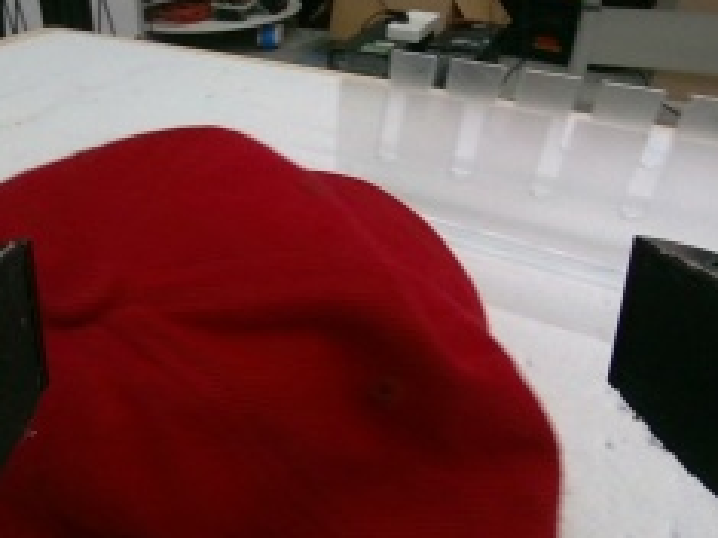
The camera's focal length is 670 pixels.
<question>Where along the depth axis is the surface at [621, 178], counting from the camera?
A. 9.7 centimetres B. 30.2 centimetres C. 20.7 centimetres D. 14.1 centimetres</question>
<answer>B</answer>
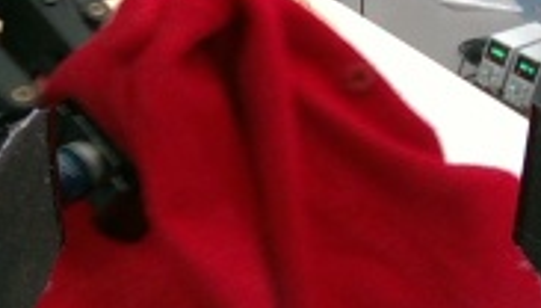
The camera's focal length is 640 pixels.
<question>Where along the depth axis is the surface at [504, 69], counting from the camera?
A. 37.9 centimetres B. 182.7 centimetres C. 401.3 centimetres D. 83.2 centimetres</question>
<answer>B</answer>
